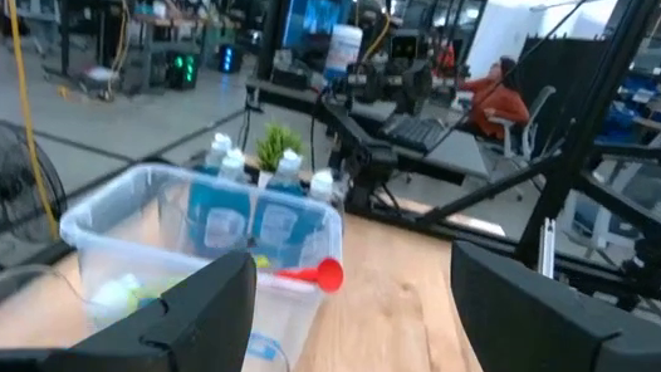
**Tell me how far into the scene the spot at pixel 562,60 sits, measured from the camera. Roughly is fine. Don't use digits.**
Three hundred ninety centimetres.

**Distance from the spot at pixel 103,273 to the spot at pixel 373,319? Roughly is fine. Don't use digits.**
Thirty-five centimetres.

**Work out how far the spot at pixel 522,295 is from the camera's viewpoint. Roughly is fine. Don't use digits.**
Eight centimetres.

**What is the depth value of the spot at pixel 373,319? Roughly is fine. Don't use digits.**
Fifty-six centimetres.

